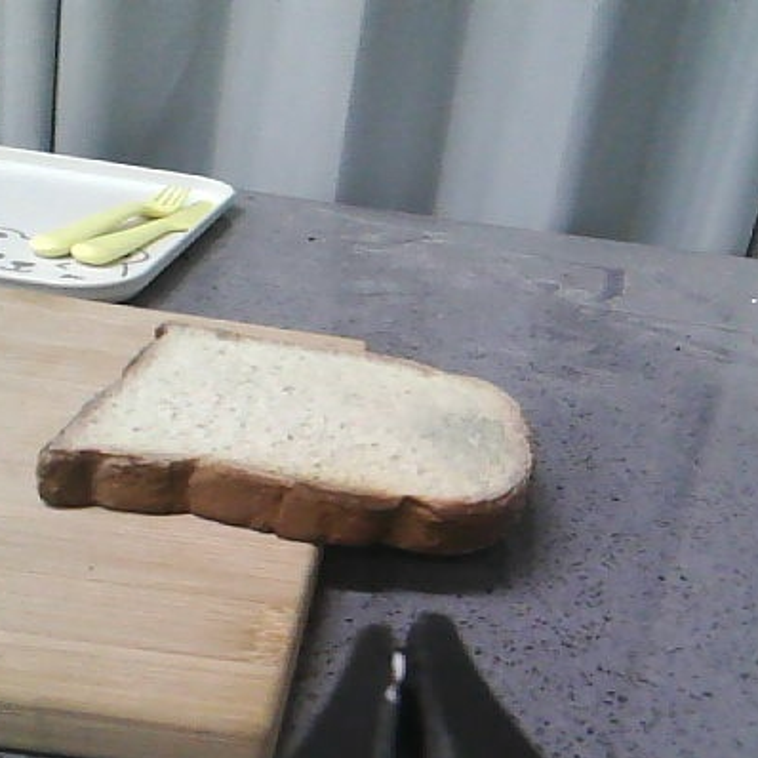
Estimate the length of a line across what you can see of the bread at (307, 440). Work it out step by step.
Physical size ≈ 13.4 cm
Edge pixels: (82, 409), (529, 472)
Size in the image = √((529 - 82)² + (472 - 409)²) = 451 px
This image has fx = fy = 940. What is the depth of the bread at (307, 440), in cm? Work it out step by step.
Depth = focal length × physical size / size in the image = 940 × 13.4 / 451 = 27.9 cm
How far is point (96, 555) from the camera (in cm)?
24.2
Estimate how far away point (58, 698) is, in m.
0.20
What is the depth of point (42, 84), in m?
0.70
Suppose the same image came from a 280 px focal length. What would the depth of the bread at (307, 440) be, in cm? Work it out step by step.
Depth = focal length × physical size / size in the image = 280 × 13.4 / 451 = 8.3 cm
